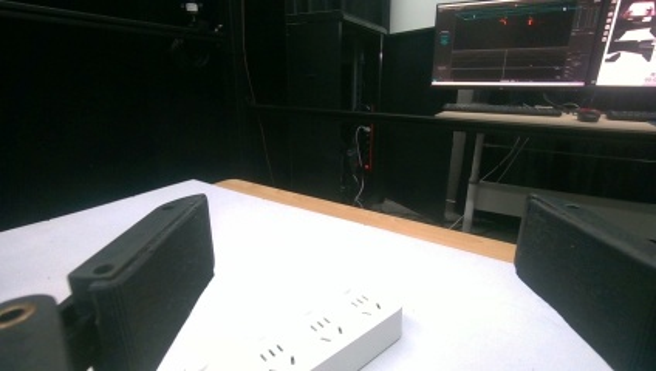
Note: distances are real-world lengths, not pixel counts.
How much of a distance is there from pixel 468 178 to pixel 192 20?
1.717m

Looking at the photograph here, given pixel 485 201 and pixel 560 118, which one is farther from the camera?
pixel 485 201

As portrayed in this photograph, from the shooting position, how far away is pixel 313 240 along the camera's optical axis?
1.501 feet

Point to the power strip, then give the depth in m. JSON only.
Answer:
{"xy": [310, 340], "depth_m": 0.240}

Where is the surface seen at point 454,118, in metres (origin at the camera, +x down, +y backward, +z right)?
(-0.235, -1.179, 0.444)

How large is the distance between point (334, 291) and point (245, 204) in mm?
329

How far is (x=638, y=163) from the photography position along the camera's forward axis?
1671mm

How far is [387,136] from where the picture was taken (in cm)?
235.8

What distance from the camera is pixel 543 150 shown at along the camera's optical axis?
1906mm

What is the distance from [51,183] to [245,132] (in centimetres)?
79.6

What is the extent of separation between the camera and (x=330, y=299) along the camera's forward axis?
0.285 m

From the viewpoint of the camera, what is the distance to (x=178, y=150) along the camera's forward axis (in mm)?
1427

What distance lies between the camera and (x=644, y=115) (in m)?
1.217

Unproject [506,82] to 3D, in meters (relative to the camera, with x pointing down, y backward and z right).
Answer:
(-0.472, -1.539, 0.824)

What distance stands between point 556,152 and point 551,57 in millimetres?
645

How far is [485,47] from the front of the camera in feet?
5.062

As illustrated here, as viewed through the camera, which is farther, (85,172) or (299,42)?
(299,42)

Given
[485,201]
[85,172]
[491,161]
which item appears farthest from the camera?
[491,161]
